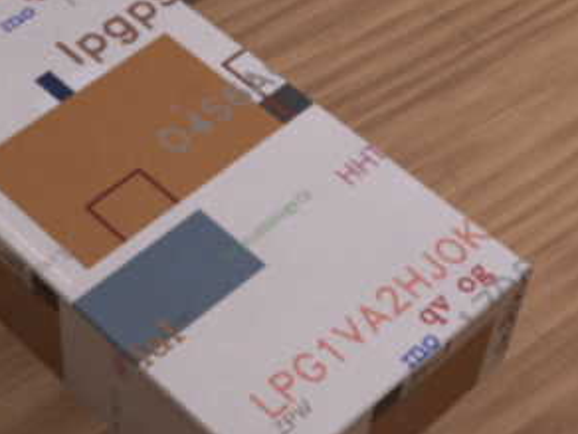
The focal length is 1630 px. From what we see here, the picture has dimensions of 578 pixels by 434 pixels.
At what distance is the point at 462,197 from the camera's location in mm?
474

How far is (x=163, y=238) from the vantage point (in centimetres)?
40.4

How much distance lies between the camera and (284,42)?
506 millimetres

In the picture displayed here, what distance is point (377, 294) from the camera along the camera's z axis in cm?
39.8

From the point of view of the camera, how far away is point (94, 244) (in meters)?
0.401

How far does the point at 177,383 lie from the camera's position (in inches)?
14.91

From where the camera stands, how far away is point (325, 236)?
408 mm

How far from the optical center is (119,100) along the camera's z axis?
43.1cm

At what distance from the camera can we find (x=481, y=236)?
0.411 meters
